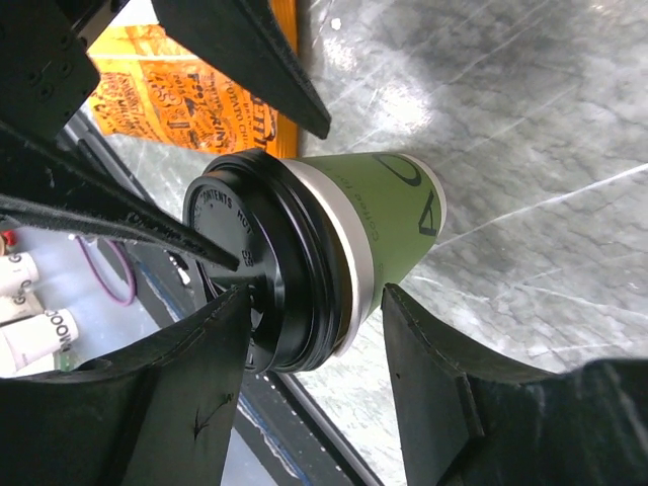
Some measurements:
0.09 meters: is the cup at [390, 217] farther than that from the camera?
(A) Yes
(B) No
A
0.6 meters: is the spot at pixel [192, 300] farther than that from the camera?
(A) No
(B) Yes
A
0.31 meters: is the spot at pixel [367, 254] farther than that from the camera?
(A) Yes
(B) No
B
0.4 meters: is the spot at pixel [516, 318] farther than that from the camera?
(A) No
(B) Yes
A
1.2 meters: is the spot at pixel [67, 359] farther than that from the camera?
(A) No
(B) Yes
A
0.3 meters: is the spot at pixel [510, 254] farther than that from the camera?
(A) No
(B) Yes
A
